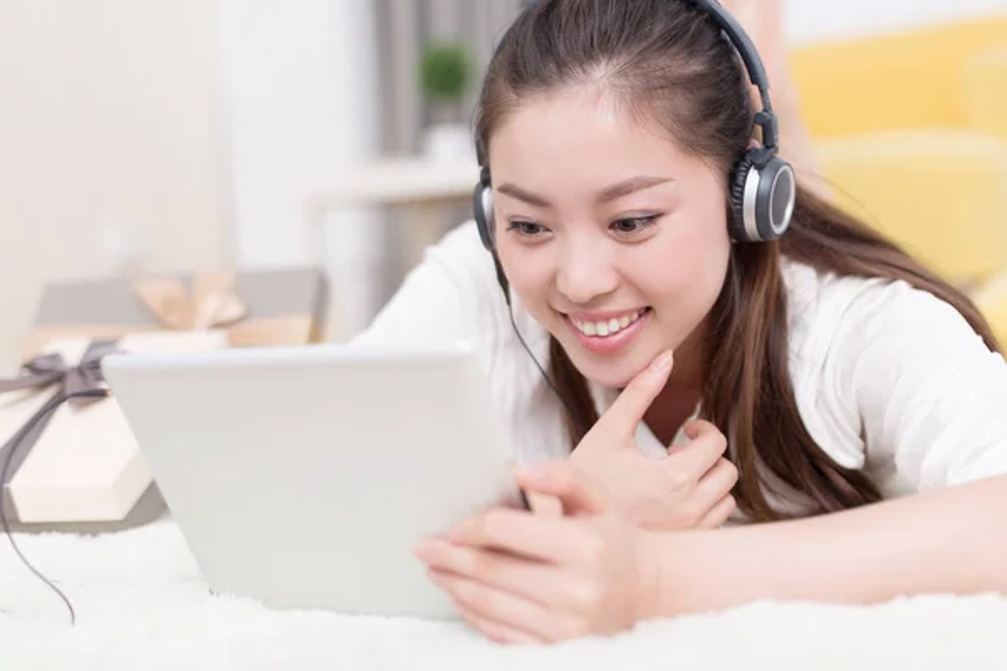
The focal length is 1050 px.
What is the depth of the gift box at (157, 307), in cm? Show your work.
Opposite edges: (34, 320), (326, 303)
Actual size ~ 35.0 cm
Size in the image = sqrt((326 - 34)**2 + (320 - 303)**2) = 292 px
Distance from the camera = focal length * actual size / size in the image = 1050 * 35.0 / 292 = 125.9 cm
